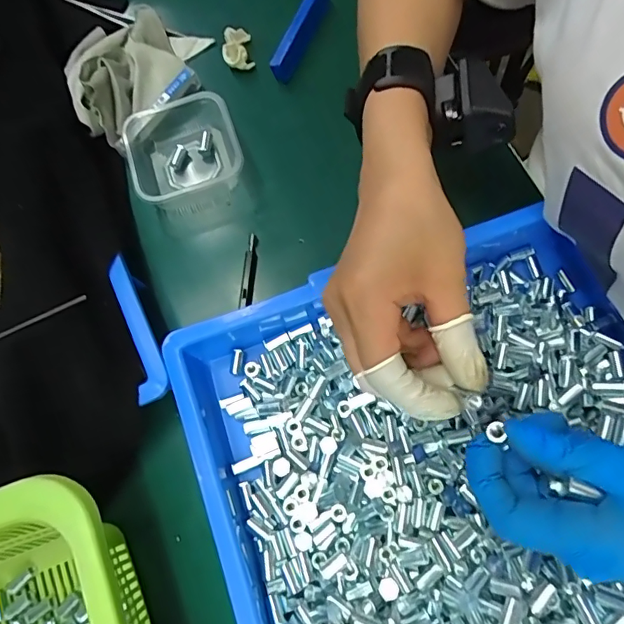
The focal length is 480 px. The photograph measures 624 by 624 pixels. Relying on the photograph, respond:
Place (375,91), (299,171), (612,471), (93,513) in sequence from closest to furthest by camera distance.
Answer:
(612,471) → (93,513) → (375,91) → (299,171)

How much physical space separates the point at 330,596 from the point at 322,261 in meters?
0.223

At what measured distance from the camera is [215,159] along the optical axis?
1.292 feet

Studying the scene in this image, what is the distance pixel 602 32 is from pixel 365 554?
11.23 inches

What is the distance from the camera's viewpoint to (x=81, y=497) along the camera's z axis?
243mm

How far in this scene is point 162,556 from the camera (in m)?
0.311

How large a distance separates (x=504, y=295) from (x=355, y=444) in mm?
139

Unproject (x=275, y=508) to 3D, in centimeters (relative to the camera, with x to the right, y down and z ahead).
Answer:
(-2.3, 12.2, 30.2)

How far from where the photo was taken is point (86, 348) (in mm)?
302

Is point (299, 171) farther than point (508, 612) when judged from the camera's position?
Yes

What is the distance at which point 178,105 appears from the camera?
37.7 cm

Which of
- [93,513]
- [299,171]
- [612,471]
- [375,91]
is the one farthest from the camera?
[299,171]

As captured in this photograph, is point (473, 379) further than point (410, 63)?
No

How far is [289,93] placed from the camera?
16.10 inches

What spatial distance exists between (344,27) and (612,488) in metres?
0.419

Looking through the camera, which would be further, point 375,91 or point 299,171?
point 299,171

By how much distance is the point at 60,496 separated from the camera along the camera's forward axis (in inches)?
9.42

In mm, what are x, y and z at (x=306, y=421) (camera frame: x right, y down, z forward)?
(-3, 70, 310)

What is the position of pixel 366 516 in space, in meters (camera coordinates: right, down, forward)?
(0.033, 0.124, 0.292)

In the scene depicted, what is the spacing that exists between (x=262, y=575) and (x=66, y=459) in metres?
0.138

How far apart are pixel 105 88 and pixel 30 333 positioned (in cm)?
19.7

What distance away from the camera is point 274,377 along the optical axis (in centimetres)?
31.9

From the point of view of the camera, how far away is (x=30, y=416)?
0.930 ft
